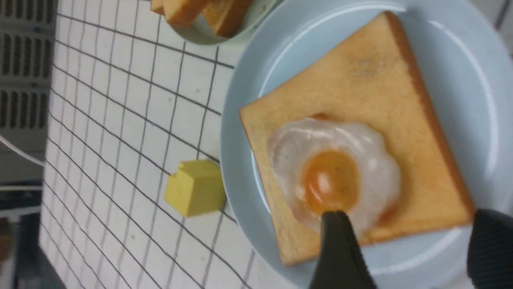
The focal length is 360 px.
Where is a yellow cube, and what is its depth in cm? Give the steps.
Pixel: (194, 189)
Endpoints: (188, 162), (198, 214)
Apparent size = √((198 − 188)² + (214 − 162)²) = 53 px
Physical size ≈ 4.3 cm
Distance from the camera = focal length × physical size ÷ apparent size = 360 × 4.3 ÷ 53 = 29.2 cm
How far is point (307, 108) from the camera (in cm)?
21.6
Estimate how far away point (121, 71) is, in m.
0.425
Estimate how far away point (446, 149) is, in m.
0.169
